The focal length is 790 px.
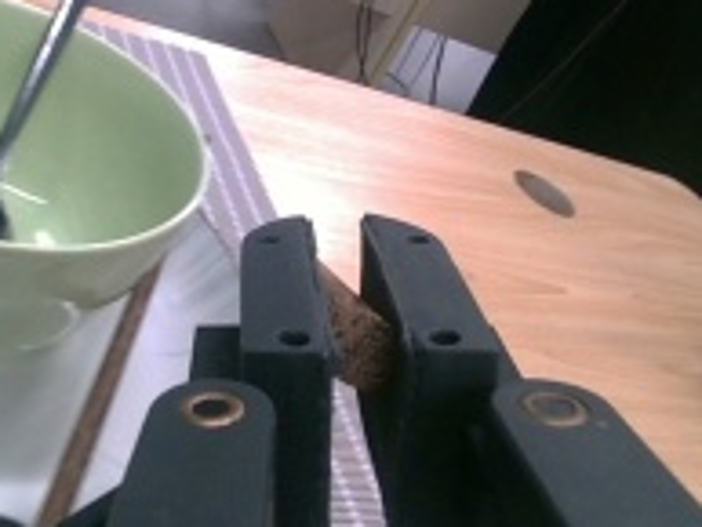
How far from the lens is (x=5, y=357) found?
199 millimetres

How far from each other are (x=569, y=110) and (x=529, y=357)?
1354mm

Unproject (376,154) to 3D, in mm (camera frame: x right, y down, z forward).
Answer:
(14, -65, 468)

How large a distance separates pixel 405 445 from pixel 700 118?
1679 mm

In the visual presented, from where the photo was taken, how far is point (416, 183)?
18.37 inches

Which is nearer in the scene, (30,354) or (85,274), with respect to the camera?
(85,274)

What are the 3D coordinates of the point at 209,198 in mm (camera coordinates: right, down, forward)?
(-63, -29, 343)

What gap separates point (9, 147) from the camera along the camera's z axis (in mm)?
223

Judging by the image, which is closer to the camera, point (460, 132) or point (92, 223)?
point (92, 223)

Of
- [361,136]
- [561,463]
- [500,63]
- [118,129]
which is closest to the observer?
[561,463]

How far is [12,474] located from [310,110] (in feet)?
1.041

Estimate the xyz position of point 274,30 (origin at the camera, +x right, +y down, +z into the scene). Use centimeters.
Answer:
(-22.2, -66.7, 223.0)

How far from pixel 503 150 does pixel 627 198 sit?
12.3cm

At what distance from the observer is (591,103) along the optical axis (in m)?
1.640

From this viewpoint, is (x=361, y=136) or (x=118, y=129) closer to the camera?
(x=118, y=129)

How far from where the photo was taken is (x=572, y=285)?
46.8 centimetres

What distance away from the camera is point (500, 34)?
6.132 ft

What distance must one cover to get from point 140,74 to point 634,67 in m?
1.527

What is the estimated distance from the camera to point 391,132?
504 mm

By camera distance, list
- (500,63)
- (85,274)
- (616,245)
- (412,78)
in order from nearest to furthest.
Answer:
1. (85,274)
2. (616,245)
3. (500,63)
4. (412,78)

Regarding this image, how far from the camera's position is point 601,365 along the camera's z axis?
413mm

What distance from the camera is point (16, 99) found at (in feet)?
0.742

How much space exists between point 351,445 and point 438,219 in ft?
0.644
